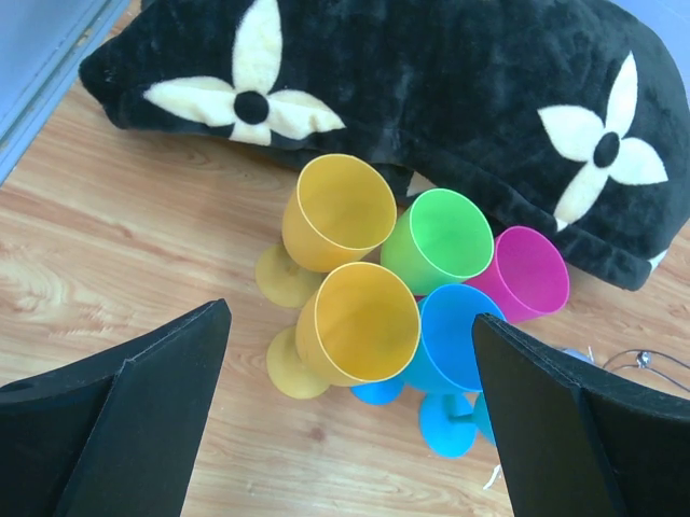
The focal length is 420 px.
Q: In image terms, is the disc at 293,379 left of the end effector? Format: JSON
A: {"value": true}
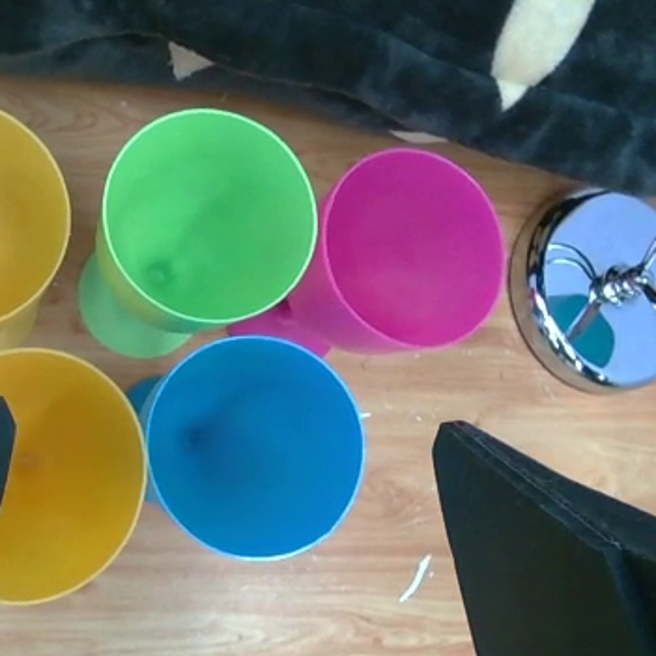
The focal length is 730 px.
Q: In image terms, is the yellow bowl at 77,471 left of the end effector? Format: JSON
A: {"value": true}
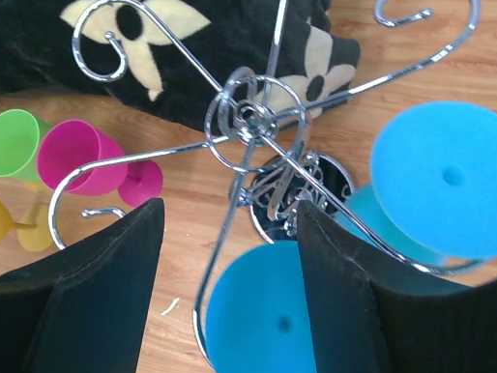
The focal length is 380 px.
Q: In image terms, is the disc at 459,179 left of the end effector? Format: JSON
A: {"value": false}
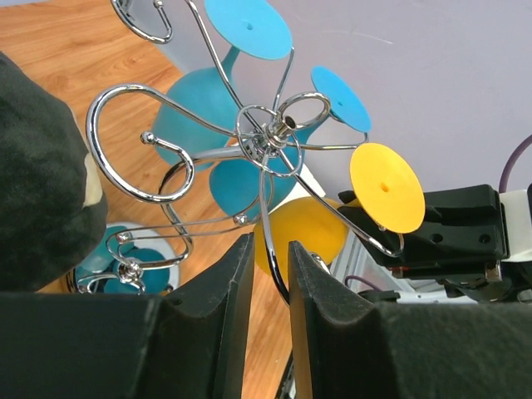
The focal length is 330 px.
Q: In image terms, is the disc at 386,186 left of the end effector? Format: JSON
A: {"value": false}
